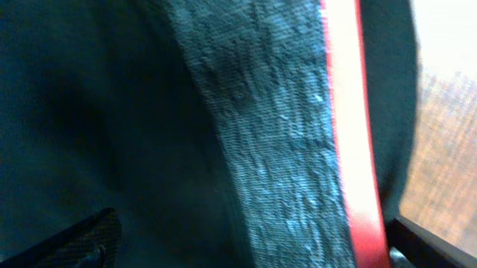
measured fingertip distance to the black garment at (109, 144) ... 6cm
